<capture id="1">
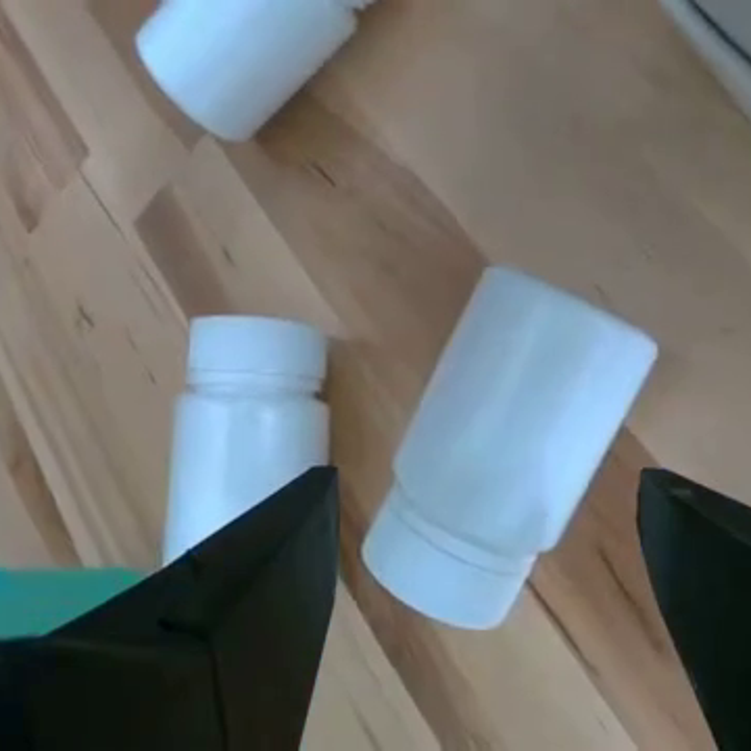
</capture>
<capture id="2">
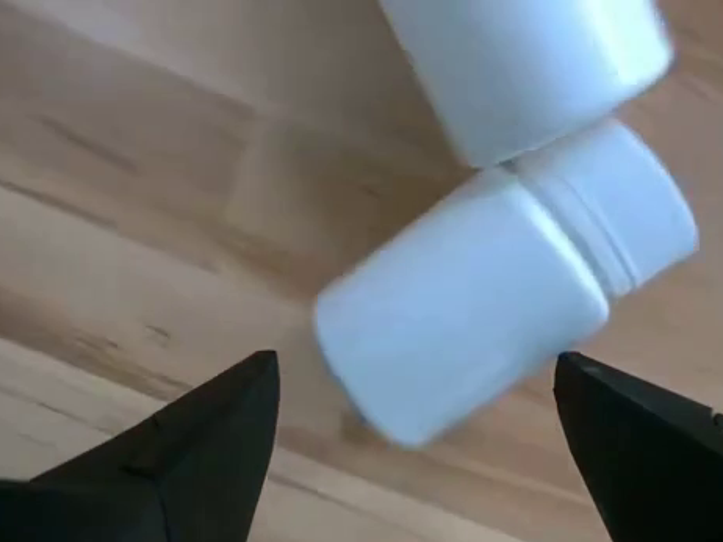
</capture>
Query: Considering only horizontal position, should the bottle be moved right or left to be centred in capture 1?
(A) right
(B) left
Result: A
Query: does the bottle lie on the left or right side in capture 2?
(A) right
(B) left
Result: A
